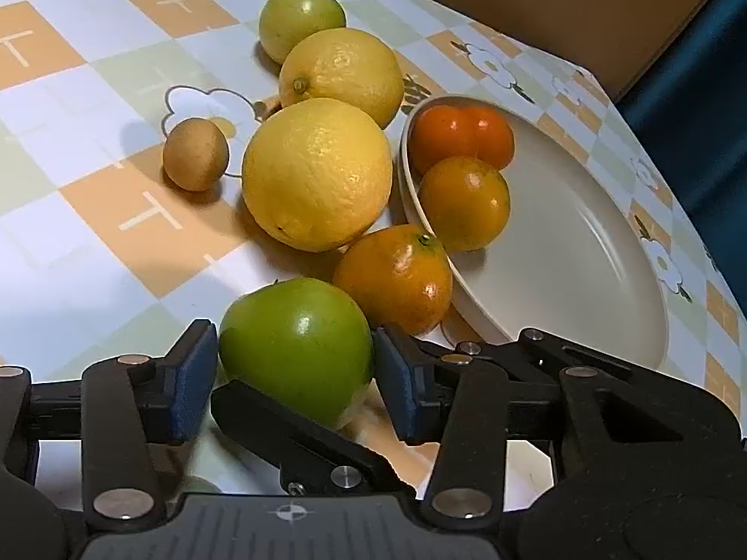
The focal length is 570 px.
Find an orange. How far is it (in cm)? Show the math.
Position in the image: (398, 274)
Edges: (363, 236), (440, 321)
Apparent span = sqrt((440 - 363)**2 + (321 - 236)**2) = 115 px
True span ~ 4.2 cm
Depth = focal length * true span / apparent span = 570 * 4.2 / 115 = 20.8 cm
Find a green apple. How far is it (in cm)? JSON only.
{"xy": [299, 10], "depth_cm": 28.1}
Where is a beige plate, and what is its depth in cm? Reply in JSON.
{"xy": [568, 270], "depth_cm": 30.3}
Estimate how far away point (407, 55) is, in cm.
39.8
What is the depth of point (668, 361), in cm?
30.5
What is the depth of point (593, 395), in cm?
8.3
